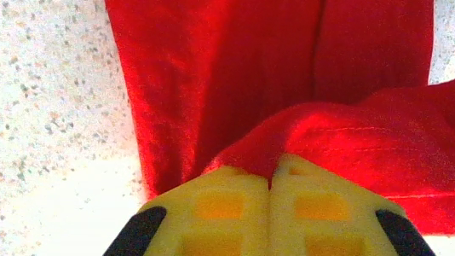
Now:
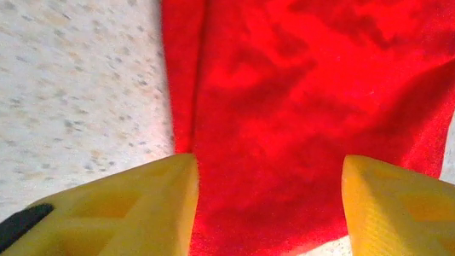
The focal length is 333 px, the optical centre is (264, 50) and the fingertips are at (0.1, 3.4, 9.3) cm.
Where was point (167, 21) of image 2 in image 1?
out of view
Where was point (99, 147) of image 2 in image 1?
[57, 109]
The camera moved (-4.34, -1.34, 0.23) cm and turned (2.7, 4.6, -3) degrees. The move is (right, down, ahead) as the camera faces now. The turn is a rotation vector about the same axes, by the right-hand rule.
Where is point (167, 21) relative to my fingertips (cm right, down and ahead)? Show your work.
In image 1: out of view, so can't triangulate
Estimated depth ~ 15.8 cm
Right of the camera = (x - centre x) * depth / focal length = (167 - 264) * 15.8 / 333 = -4.6 cm
Down from the camera = (y - centre y) * depth / focal length = (21 - 50) * 15.8 / 333 = -1.4 cm
Offset = (right, down, depth) - fingertips = (-4.6, -1.4, 15.8) - (0.1, 3.4, 9.3) = (-4.7, -4.8, 6.5) cm
Between the fingers? no
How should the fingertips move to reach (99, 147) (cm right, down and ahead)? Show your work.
In image 1: (57, 109)
Lens distortion: small
With the camera's turn undone = (57, 109) rotated by (-2.7, -4.6, 3) degrees = (12, 117)
Shift in x = 12 - 99 = -87 px
Pixels from centre = 12 - 264 = -252 px
Depth = (focal length * move right - pixels from centre * move ahead) / shift = (333 * (-4.34) - (-252) * 0.23) / (-87) = (-1445.22 - (-57.96)) / (-87) = -1387.26 / (-87) = 15.9 cm
Right of the camera ~ -8.0 cm
Down from the camera ~ 4.7 cm
Offset = (right, down, depth) - fingertips = (-8.0, 4.7, 15.9) - (0.1, 3.4, 9.3) = (-8.1, 1.3, 6.6) cm
Between the fingers? no
